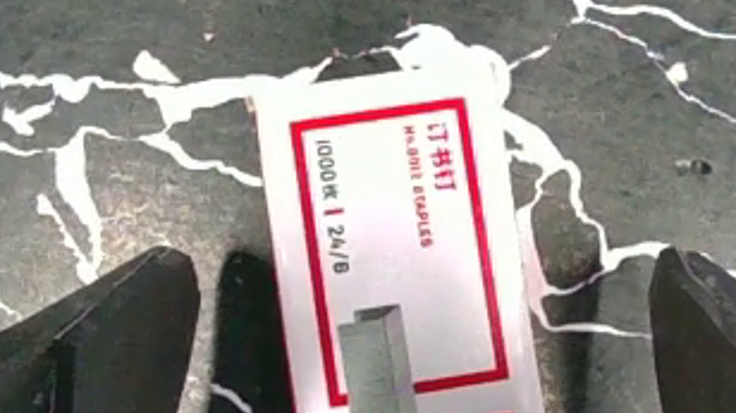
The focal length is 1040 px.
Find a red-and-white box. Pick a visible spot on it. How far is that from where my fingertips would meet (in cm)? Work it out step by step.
Where the fingertips would meet: at (415, 272), depth ≈ 14.9 cm
Red-and-white box: at (381, 144), depth ≈ 15.6 cm
Forward = object depth − fingertip depth = 15.6 − 14.9 = 0.7 cm
Right of the fingertips ≈ -0.6 cm
Down from the fingertips ≈ -1.8 cm
Distance = √(forward² + right² + down²) = √(0.7² + (-0.6)² + (-1.8)²) = 2.0 cm
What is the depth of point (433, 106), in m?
0.157
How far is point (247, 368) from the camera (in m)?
0.167
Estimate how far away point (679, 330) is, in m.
0.128
